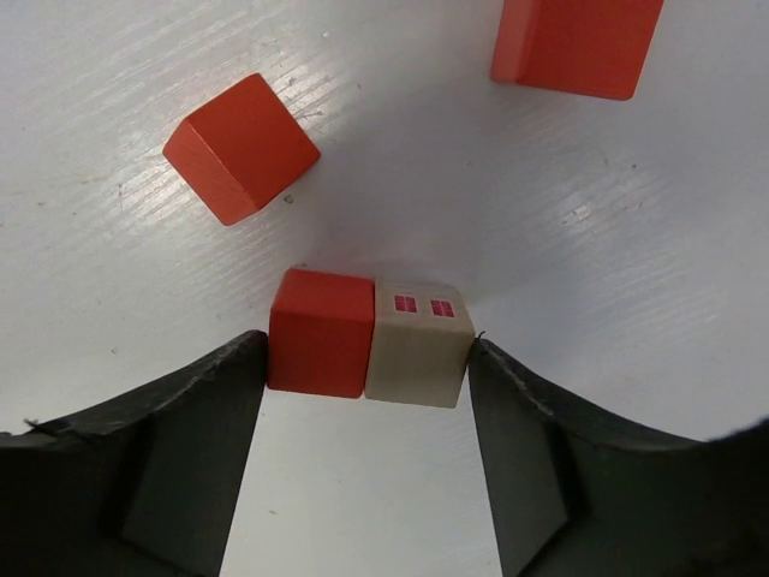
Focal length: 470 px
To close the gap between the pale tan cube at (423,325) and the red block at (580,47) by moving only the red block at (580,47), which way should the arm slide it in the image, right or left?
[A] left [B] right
[A] left

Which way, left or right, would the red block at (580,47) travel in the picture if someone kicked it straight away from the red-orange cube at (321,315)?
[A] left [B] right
[B] right

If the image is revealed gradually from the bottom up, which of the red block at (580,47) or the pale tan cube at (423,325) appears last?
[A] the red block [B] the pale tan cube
[A] the red block

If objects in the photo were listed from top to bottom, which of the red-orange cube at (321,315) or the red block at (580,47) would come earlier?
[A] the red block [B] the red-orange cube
[A] the red block

